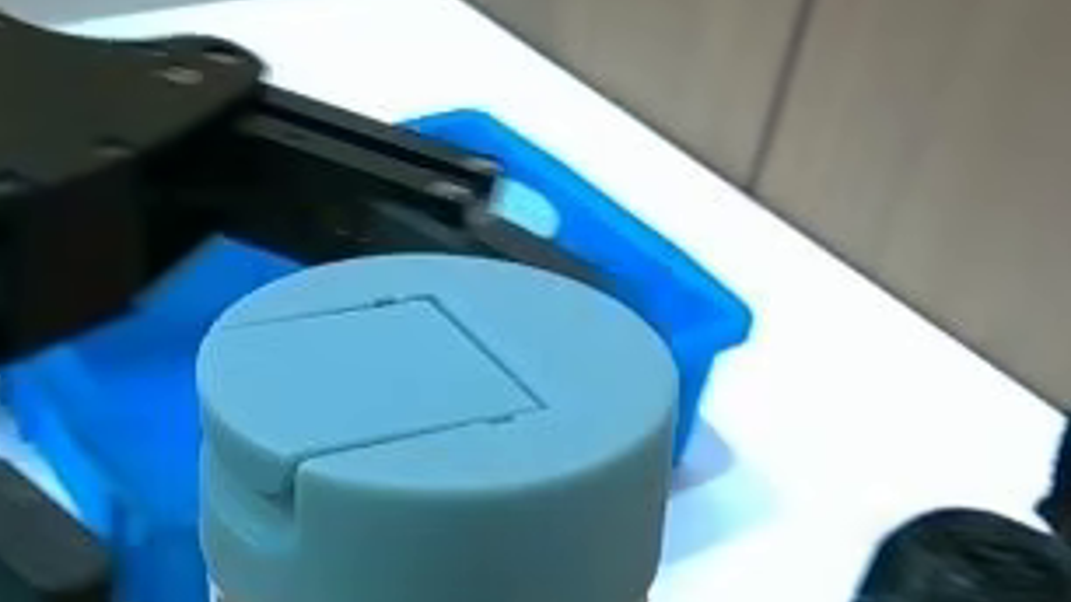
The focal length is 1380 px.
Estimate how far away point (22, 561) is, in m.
0.123
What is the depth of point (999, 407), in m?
0.595
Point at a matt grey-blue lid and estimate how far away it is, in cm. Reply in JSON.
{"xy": [435, 456], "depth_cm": 11.6}
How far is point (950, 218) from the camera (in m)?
0.626
